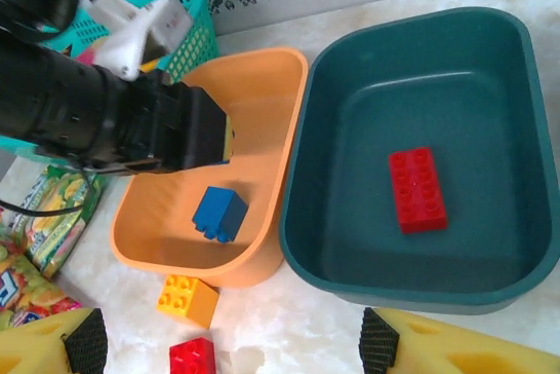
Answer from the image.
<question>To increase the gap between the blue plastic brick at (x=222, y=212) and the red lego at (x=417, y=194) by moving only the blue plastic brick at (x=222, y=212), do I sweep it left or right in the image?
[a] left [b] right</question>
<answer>[a]</answer>
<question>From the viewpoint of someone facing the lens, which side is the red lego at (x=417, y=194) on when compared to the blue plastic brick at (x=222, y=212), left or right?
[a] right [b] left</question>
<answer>[b]</answer>
